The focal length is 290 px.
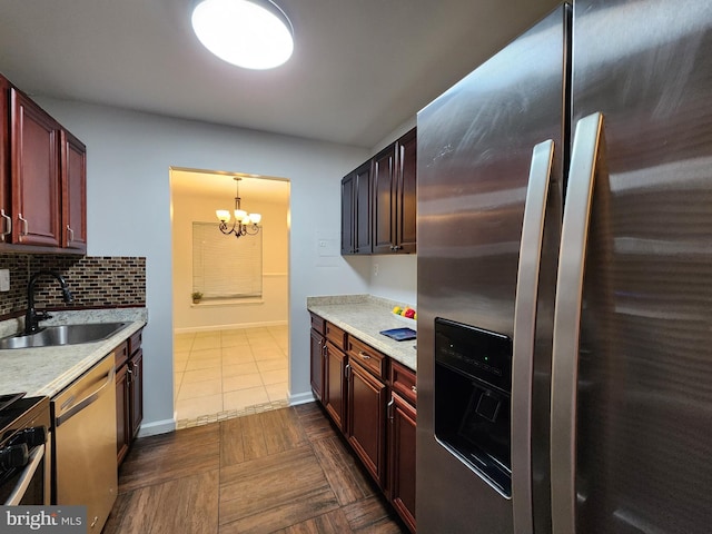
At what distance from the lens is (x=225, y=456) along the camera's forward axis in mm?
2010

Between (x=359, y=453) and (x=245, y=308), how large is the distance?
4392 mm

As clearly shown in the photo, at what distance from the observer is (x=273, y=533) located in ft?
4.73

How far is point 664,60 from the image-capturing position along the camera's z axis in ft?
1.44

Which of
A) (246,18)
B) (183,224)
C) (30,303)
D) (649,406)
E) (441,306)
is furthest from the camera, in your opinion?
(183,224)

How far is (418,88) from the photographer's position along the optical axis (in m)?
1.92

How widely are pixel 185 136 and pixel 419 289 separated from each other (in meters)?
2.40

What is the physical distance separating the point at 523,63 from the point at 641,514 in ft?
2.91

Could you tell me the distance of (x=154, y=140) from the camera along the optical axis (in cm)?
228

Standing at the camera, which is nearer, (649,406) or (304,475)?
(649,406)

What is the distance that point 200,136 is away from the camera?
7.91 ft

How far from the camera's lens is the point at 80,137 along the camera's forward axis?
211cm

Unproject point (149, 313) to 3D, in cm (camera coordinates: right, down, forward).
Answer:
(-163, 36, 230)

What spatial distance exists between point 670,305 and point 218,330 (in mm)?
5864

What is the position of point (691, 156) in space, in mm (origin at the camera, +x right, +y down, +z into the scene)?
(474, -157, 411)

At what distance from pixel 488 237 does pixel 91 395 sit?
174 centimetres

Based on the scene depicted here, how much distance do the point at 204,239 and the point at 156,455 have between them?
12.9 feet

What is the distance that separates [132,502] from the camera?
1.62 metres

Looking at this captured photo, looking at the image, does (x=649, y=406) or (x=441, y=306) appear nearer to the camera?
(x=649, y=406)

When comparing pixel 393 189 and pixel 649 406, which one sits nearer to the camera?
pixel 649 406

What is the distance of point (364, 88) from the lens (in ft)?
6.31

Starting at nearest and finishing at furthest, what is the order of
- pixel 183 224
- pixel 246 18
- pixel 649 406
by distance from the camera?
pixel 649 406, pixel 246 18, pixel 183 224

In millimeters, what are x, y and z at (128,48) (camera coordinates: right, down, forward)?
(-1219, -1172, 1559)
